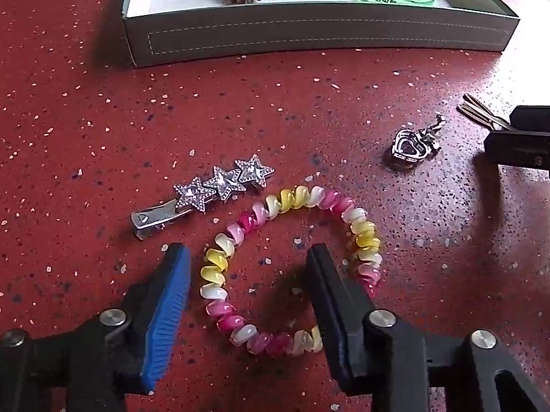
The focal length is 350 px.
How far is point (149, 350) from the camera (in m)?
0.068
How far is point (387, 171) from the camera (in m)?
0.154
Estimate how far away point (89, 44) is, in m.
0.216
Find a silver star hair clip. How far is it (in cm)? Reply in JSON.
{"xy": [193, 197], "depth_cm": 13.5}
